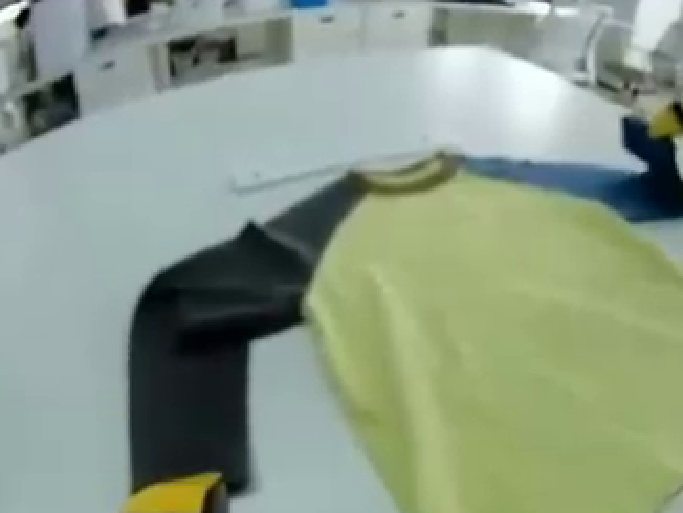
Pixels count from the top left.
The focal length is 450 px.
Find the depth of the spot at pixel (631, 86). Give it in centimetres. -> 269.4 cm
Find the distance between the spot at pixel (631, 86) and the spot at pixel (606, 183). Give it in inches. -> 122.9 in
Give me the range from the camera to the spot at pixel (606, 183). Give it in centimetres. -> 46.5 cm
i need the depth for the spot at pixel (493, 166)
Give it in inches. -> 20.0 in
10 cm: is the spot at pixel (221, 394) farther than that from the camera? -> Yes
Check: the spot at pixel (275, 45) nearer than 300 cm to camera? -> Yes
